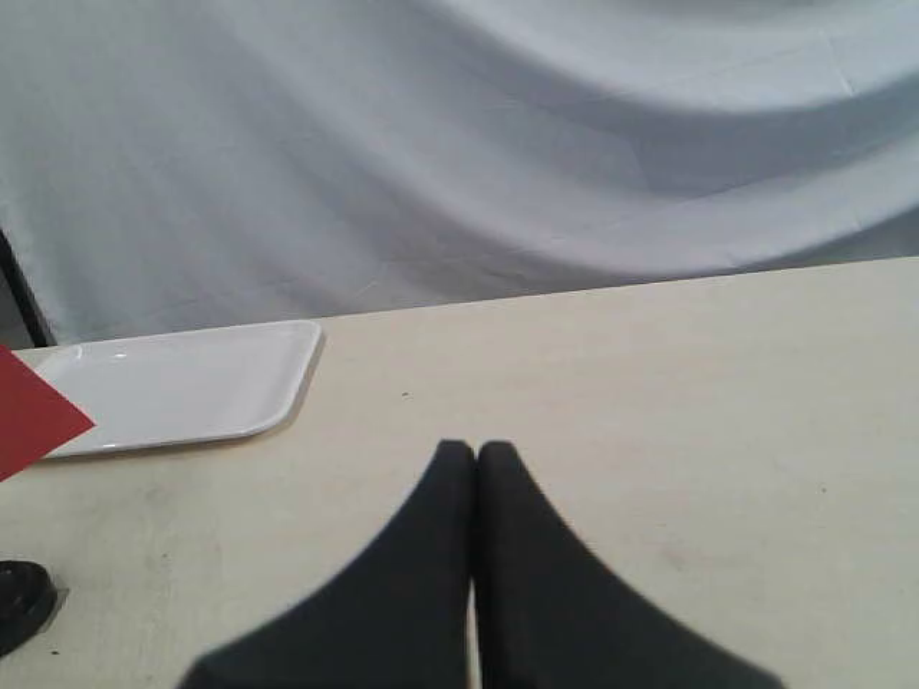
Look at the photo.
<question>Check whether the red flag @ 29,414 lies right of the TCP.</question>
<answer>no</answer>
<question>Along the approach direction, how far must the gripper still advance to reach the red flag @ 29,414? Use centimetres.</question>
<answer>22.3 cm</answer>
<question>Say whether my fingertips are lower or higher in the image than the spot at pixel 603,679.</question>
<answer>higher</answer>
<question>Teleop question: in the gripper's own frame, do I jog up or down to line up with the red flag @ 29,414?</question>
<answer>down</answer>
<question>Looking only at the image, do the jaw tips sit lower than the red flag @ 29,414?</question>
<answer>yes</answer>
